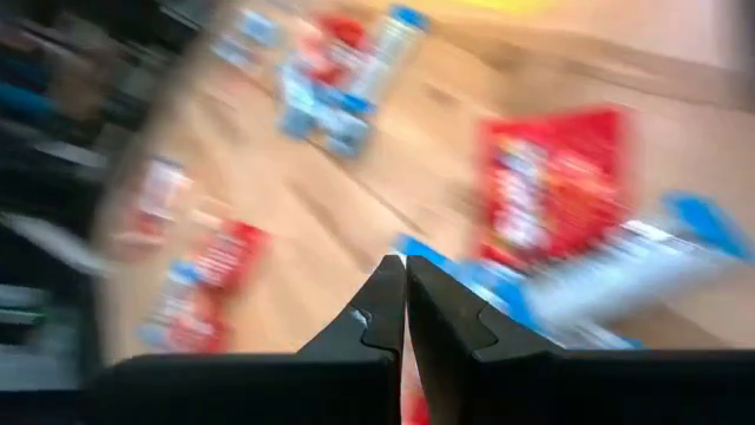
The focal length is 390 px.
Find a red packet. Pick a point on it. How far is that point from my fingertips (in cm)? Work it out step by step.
Where the fingertips would meet: pixel (411, 275), depth ≈ 10.9 cm
Red packet: pixel (555, 201), depth ≈ 17.6 cm
Forward = object depth - fingertip depth = 17.6 - 10.9 = 6.7 cm
Right of the fingertips ≈ 7.2 cm
Down from the fingertips ≈ -2.2 cm
Distance = √(forward² + right² + down²) = √(6.7² + 7.2² + (-2.2)²) = 10.1 cm
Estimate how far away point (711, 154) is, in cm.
14.8
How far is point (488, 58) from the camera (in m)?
0.217
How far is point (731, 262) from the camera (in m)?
0.137
